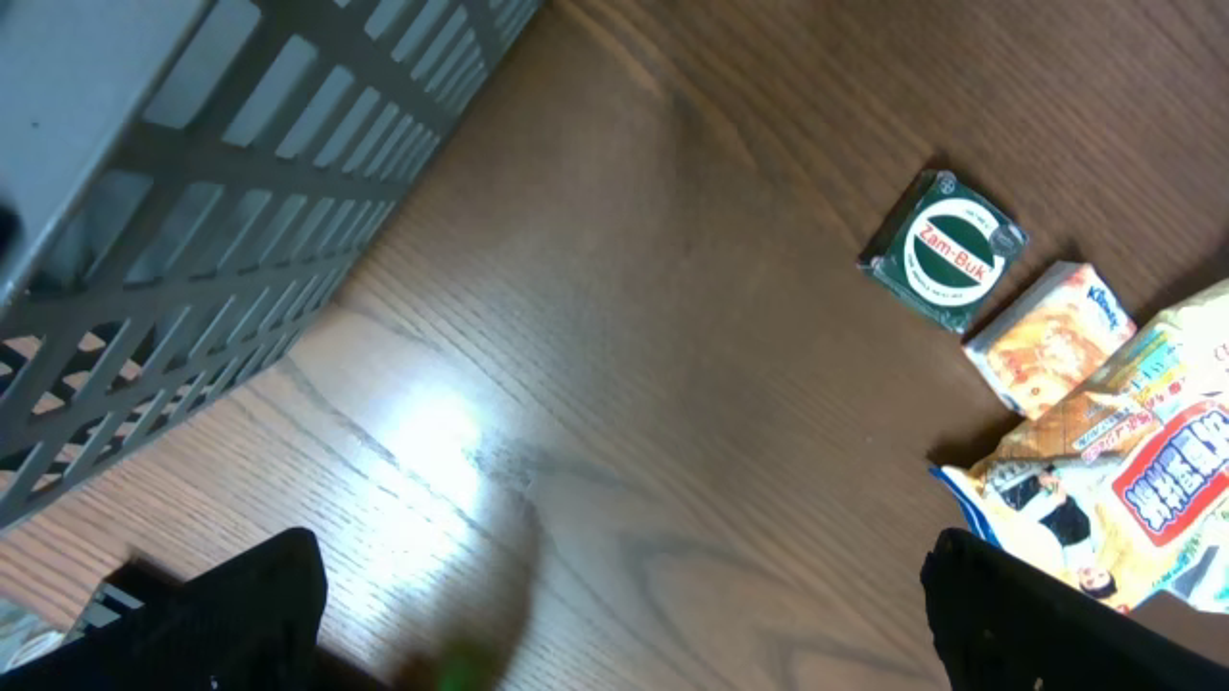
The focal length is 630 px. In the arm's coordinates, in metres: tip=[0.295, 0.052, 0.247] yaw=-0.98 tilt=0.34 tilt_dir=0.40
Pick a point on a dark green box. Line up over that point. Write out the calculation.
Dark green box: pixel (945, 248)
Spot straight below the gripper: (586, 351)
Error right in the image ~ 0.188 m
Error up in the image ~ 0.058 m
Image right, in the arm's axes = (cos(yaw), sin(yaw)) = (cos(-0.98), sin(-0.98)) = (0.557, -0.830)
Image up, in the arm's axes = (-sin(yaw), cos(yaw)) = (0.830, 0.557)
Move = error right * image right + error up * image up = 0.188 * (0.557, -0.830) + 0.058 * (0.830, 0.557) = (0.153, -0.124) m
Goal = tip + move = (0.295, 0.052) + (0.153, -0.124) = (0.448, -0.072) m
Length of the move = sqrt(0.153**2 + (-0.124)**2) = 0.197 m
Lined up before the move (within 0.02 m)? 0.197 >= 0.02, so no
